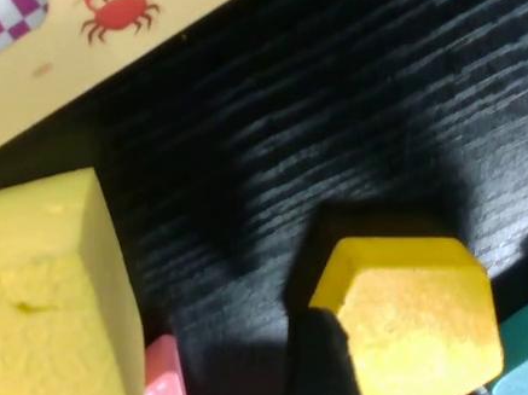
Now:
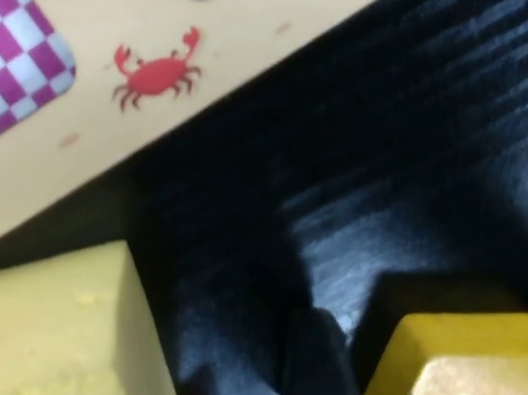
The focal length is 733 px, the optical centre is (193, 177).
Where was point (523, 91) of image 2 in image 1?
[444, 34]
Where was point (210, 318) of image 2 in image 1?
[170, 239]
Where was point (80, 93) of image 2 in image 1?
[52, 27]
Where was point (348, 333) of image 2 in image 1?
[292, 254]
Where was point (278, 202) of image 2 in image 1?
[229, 133]
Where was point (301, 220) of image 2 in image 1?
[250, 150]
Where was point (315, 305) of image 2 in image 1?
[261, 229]
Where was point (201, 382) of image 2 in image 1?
[161, 303]
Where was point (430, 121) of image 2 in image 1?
[363, 60]
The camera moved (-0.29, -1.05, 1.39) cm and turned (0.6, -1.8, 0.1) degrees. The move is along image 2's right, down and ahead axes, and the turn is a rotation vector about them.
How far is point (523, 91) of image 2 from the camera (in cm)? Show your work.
Same point in image 1: (444, 34)
Lens distortion: small
Corrected for the turn = (444, 34) rotated by (-0.6, 1.8, -0.1) degrees = (469, 40)
Parallax in x = 469 - 523 = -54 px
Pixels from centre = 469 - 193 = 276 px
Depth = (focal length * move right - pixels from centre * move ahead) / parallax = (733 * (-0.29) - 276 * 1.39) / (-54) = (-212.57 - 383.64) / (-54) = -596.21 / (-54) = 11.0 cm
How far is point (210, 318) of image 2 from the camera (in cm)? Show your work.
Same point in image 1: (170, 239)
Lens distortion: small
Corrected for the turn = (170, 239) rotated by (-0.6, 1.8, -0.1) degrees = (193, 247)
Parallax in y = 247 - 318 = -71 px
Pixels from centre = 247 - 177 = 70 px
Depth = (focal length * move down - pixels from centre * move ahead) / parallax = (733 * (-1.05) - 70 * 1.39) / (-71) = (-769.65 - 97.3) / (-71) = -866.95 / (-71) = 12.2 cm
